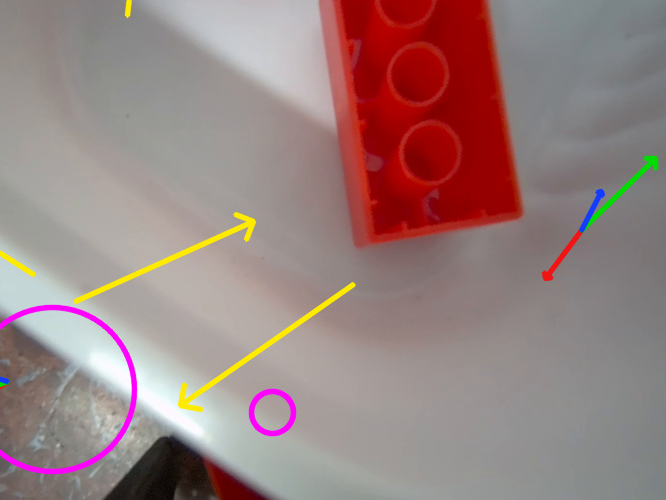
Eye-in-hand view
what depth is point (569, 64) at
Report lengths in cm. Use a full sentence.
The camera sees point (569, 64) at a depth of 10.4 cm.
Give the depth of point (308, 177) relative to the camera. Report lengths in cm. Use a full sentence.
The camera depth at point (308, 177) is 9.4 cm.
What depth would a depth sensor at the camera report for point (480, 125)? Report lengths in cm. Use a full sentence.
Measured from the camera, point (480, 125) is 7.8 cm away.
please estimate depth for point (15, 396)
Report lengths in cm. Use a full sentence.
Seen from the camera, point (15, 396) lies at a depth of 8.3 cm.
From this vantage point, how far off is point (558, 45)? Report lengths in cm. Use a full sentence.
Point (558, 45) lies at roughly 10.5 cm from the camera.
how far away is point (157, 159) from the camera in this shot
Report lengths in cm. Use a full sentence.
Point (157, 159) appears at a camera distance of 8.6 cm.
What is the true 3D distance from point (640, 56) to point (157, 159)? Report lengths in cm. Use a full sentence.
The distance separating point (640, 56) and point (157, 159) is roughly 12.5 cm.
